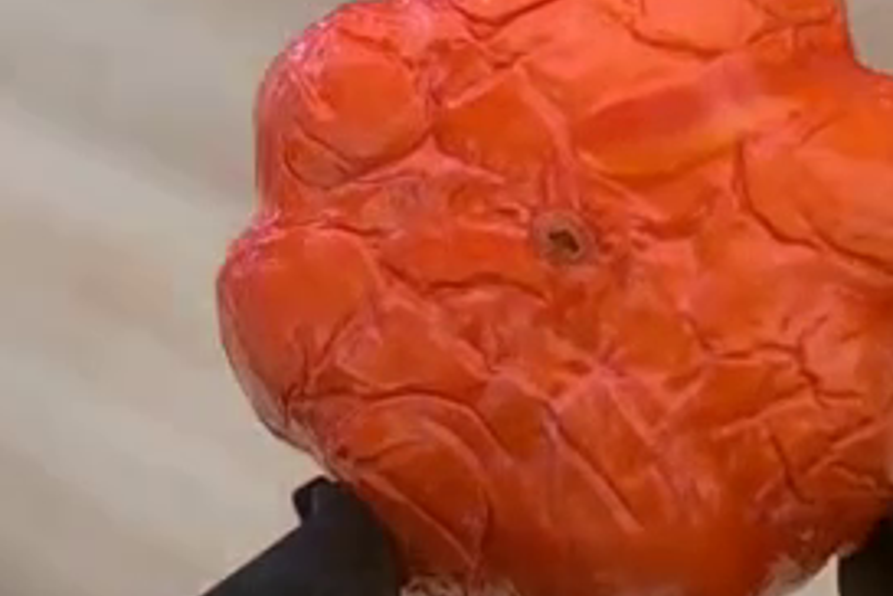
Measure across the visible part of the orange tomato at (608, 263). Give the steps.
Actual span ≈ 6.0 cm
Edge pixels: (349, 482), (855, 57)
Span in the image = √((855 - 349)² + (482 - 57)²) = 661 px
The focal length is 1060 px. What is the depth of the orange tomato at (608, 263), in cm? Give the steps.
Distance = focal length × actual span / span in the image = 1060 × 6.0 / 661 = 9.6 cm
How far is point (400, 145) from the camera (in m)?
0.10
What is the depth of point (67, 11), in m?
0.26
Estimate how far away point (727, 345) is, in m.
0.09
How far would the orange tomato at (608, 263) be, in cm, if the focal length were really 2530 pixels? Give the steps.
Distance = focal length × actual span / span in the image = 2530 × 6.0 / 661 = 23.0 cm
